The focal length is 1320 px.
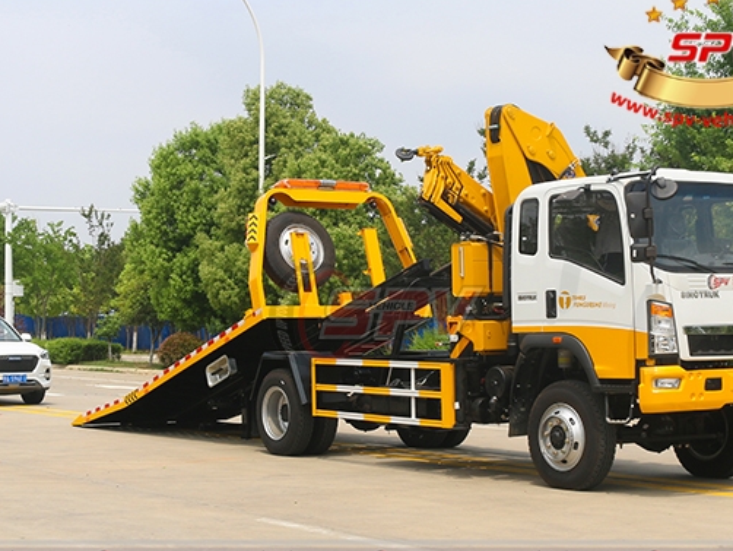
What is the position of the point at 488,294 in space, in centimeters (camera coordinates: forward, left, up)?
(1308, -121, -19)

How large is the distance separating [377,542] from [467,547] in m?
0.63

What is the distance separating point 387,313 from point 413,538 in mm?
5351

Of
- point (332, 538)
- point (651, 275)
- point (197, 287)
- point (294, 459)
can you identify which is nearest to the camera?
point (332, 538)

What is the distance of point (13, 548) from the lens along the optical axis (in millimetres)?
8872

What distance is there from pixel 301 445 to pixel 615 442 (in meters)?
4.47

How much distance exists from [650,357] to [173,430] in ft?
31.4

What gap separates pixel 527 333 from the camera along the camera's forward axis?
12.2m

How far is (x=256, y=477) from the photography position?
13.0 m

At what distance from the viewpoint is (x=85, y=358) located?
47647mm

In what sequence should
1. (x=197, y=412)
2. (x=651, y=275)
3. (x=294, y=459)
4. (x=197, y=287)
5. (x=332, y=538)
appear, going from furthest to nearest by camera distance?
(x=197, y=287) → (x=197, y=412) → (x=294, y=459) → (x=651, y=275) → (x=332, y=538)

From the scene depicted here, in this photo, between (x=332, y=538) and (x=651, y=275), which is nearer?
(x=332, y=538)

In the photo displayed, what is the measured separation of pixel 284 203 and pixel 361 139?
25.2 m

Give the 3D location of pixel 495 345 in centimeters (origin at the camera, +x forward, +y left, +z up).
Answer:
(1288, -126, -68)

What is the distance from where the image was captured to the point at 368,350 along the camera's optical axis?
14.6 metres

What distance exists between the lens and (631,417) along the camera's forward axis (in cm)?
1127

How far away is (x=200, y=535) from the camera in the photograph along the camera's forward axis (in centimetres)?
939

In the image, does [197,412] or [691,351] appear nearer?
[691,351]

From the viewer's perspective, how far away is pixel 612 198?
37.2 feet

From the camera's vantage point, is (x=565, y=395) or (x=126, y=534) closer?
(x=126, y=534)

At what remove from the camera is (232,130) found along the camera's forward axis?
136ft

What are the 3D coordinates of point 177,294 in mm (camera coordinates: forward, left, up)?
(42336, 6076, -610)

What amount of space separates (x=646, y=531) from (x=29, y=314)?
53.8 m
